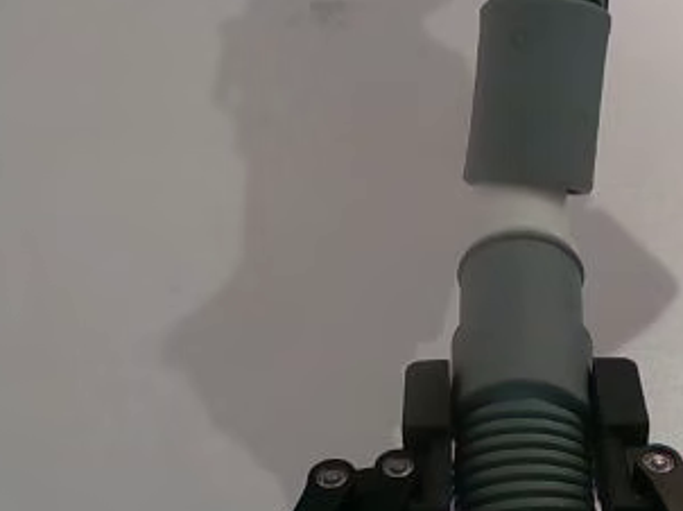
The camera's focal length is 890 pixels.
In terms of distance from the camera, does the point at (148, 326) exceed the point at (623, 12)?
no

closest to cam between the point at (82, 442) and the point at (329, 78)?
point at (82, 442)

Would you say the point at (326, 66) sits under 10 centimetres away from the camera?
no

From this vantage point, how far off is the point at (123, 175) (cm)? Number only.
30.8

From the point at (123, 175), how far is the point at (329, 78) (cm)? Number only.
7.9

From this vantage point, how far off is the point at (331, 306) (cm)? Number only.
27.3

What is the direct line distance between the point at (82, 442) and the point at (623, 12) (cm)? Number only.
24.8

